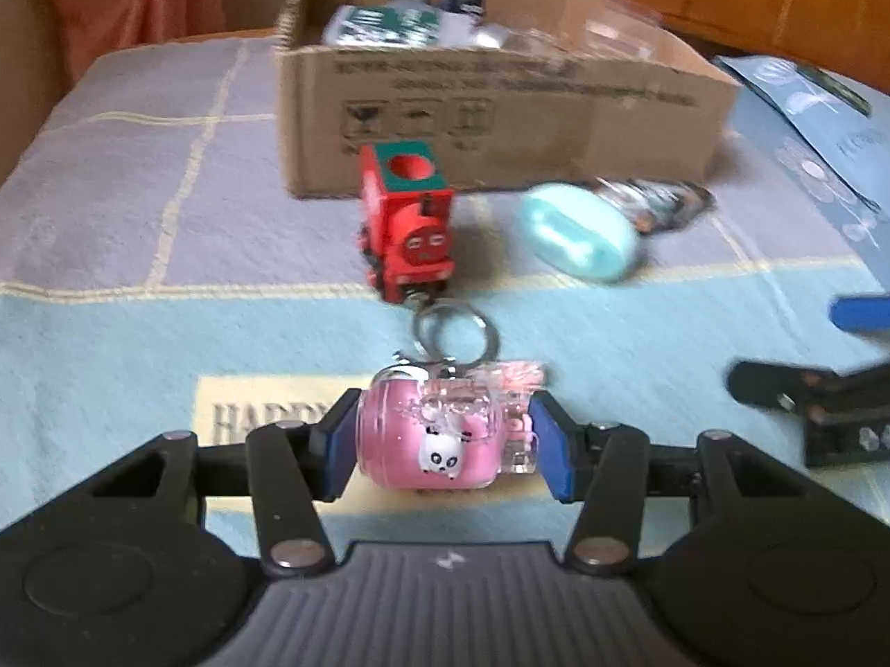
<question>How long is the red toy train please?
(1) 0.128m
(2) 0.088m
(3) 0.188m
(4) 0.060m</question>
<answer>4</answer>
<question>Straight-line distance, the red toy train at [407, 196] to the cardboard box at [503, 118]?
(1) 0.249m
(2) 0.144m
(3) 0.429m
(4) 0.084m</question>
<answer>4</answer>
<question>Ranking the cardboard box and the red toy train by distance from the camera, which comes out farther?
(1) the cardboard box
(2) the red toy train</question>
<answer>1</answer>
